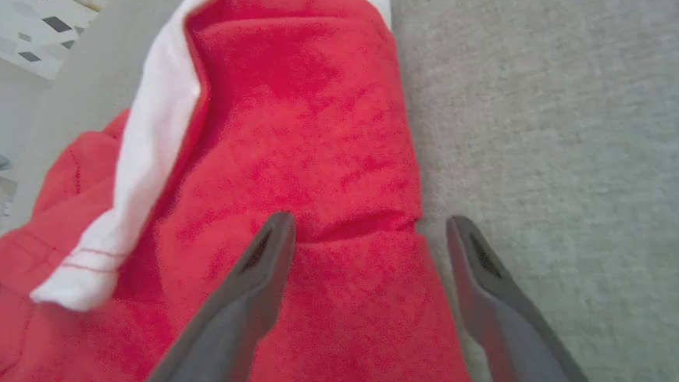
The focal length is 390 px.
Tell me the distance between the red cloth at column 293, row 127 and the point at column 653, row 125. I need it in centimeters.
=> About 10.4 cm
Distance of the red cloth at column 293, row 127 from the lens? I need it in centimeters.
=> About 13.3 cm
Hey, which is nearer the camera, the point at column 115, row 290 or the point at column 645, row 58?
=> The point at column 645, row 58
